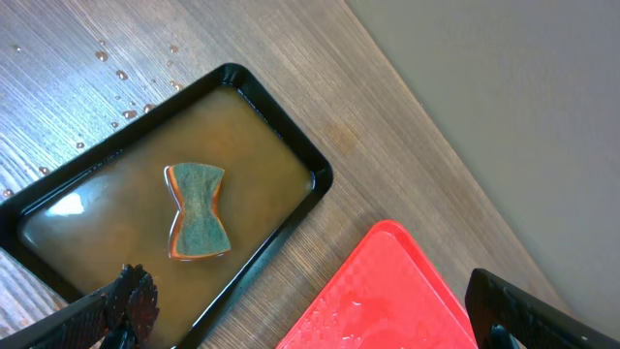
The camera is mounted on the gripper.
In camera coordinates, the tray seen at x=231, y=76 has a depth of 37 centimeters.
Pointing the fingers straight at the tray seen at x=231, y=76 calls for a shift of 9 centimeters to the left and 1 centimeter up.
